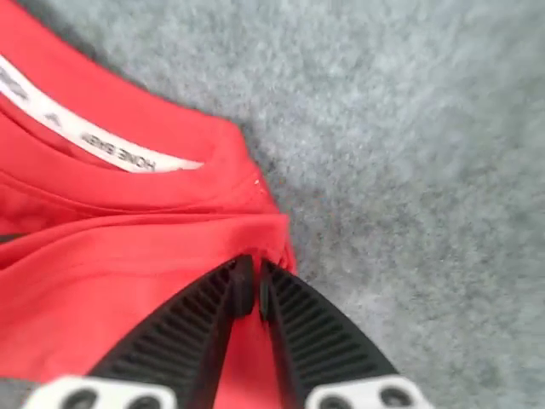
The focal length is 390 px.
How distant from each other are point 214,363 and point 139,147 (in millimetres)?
77

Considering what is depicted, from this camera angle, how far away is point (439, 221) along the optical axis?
154mm

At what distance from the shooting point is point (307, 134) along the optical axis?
14.3 centimetres

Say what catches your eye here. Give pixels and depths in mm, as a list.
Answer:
- red shirt (111,281): 148 mm

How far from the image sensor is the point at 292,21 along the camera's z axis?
13.1 centimetres

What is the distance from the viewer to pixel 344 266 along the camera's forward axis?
159 mm

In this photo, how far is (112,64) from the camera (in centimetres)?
13.5

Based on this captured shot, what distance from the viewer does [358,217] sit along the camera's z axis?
0.153m

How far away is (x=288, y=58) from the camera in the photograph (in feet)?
0.441

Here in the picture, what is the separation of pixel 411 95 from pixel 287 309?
88 millimetres

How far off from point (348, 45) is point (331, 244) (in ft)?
0.246

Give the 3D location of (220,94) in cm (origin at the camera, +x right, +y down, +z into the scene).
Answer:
(-1.7, -3.8, 13.8)

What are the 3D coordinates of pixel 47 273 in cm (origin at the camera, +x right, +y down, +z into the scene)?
(-8.3, 2.7, 14.4)

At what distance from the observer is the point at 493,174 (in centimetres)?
14.8

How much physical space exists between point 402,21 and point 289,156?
0.194 feet
